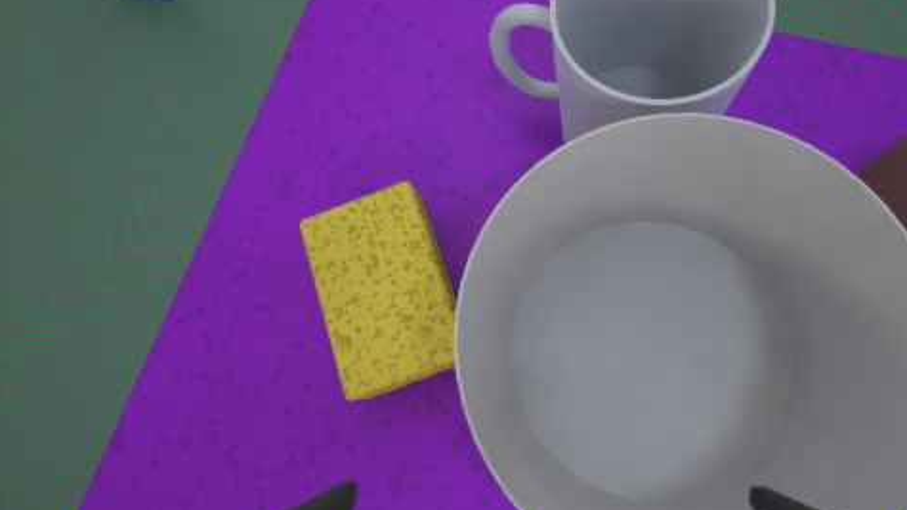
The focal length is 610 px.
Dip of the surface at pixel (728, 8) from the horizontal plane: 88°
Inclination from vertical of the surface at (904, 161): 0°
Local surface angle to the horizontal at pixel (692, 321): 0°
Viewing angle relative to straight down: 16°
